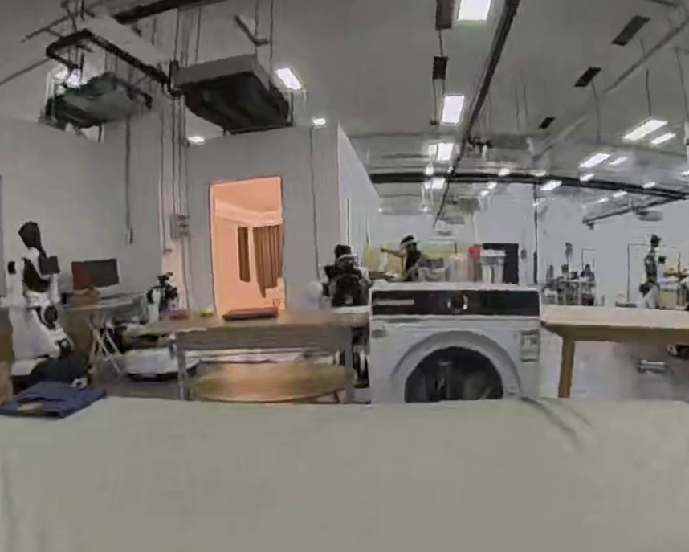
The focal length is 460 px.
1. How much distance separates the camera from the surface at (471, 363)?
about 4.9 feet
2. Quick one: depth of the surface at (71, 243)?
about 16.8 feet
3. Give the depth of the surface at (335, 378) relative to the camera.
about 6.4 feet
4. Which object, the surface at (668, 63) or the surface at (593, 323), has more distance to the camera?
the surface at (668, 63)
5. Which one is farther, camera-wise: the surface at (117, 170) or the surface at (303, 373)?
the surface at (117, 170)
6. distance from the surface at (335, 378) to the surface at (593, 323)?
about 3.6 feet
